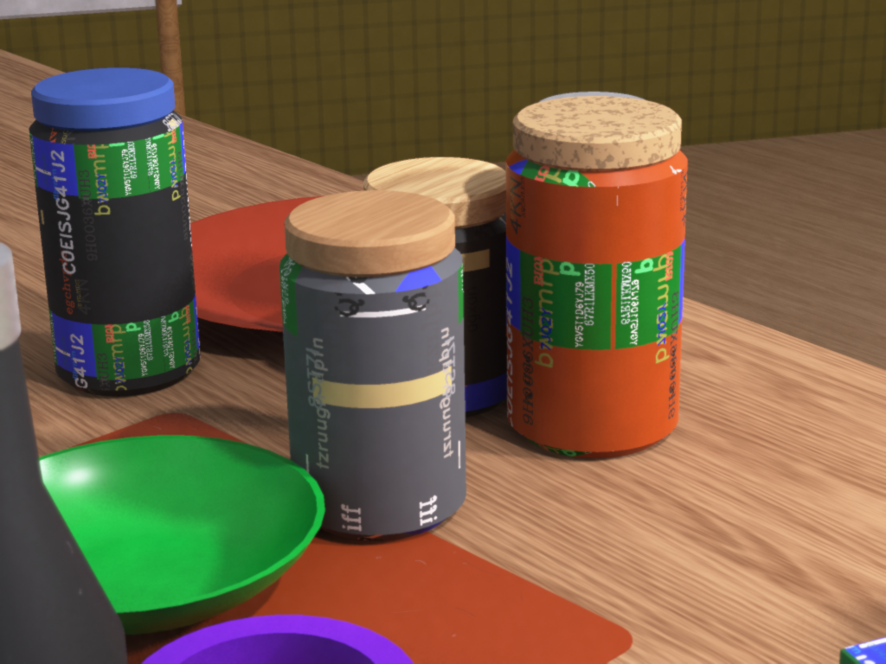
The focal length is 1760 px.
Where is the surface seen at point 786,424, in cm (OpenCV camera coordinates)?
(16.0, 4.3, 82.1)

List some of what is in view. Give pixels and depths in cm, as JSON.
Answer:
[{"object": "bowl", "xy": [182, 522], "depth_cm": 72.9}]

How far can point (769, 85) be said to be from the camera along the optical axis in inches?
161.98

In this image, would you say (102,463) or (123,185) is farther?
(123,185)

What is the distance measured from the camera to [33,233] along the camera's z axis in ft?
3.618

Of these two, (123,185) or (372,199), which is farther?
(123,185)

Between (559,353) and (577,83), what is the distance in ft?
10.791

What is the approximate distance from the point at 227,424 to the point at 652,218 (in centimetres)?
22.8

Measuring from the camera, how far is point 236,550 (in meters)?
0.709

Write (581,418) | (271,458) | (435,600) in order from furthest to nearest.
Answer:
(581,418) → (271,458) → (435,600)

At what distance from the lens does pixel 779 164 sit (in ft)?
13.001

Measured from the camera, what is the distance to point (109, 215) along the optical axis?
0.824 metres

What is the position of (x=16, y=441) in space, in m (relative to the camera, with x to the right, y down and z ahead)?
(-0.089, 0.023, 0.367)

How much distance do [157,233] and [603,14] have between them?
3.226 m

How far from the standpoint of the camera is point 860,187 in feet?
12.453

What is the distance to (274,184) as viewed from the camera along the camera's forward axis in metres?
1.189

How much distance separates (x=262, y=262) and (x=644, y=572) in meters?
0.407

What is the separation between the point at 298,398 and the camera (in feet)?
2.324
